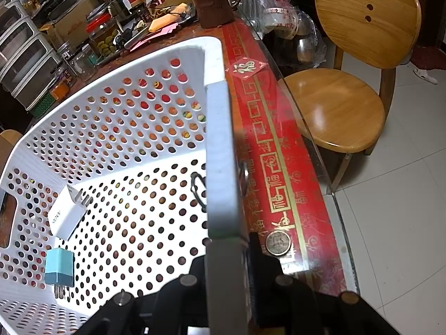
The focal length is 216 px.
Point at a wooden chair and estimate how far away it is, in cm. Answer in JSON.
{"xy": [345, 89], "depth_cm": 70.6}
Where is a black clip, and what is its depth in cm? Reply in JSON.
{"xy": [197, 187], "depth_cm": 21.0}
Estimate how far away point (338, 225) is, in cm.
17.0
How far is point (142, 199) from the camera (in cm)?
21.8
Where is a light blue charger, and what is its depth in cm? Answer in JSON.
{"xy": [58, 266], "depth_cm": 18.0}
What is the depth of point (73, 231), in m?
0.226
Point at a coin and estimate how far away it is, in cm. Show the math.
Position in the image: (277, 242)
Endpoints: (265, 238), (291, 248)
Apparent size = √((291 − 265)² + (248 − 238)²) = 28 px
True size ≈ 2.4 cm
Depth = focal length × true size / apparent size = 216 × 2.4 / 28 = 18.5 cm
